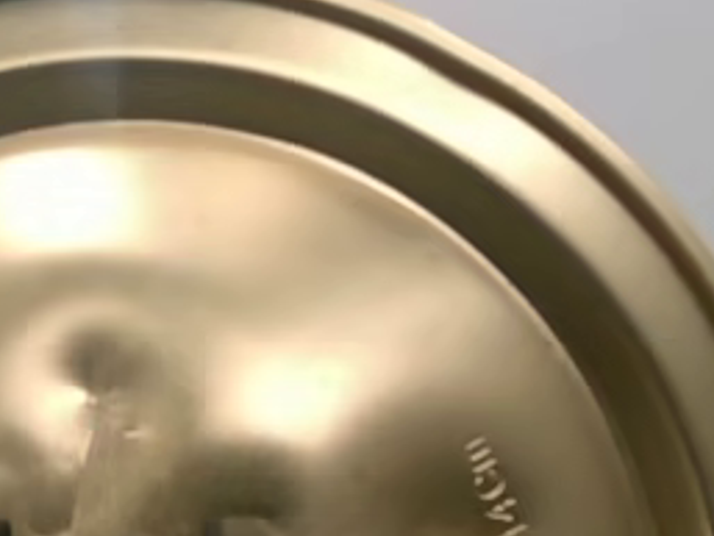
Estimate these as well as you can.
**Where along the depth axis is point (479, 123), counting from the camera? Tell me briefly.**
13.7 cm, roughly.

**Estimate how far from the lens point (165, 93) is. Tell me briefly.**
13.7 cm or so.

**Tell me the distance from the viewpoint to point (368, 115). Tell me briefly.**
Depth: 13.7 cm.

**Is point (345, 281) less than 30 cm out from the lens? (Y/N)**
Y

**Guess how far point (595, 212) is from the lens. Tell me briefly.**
Depth: 13.7 cm.

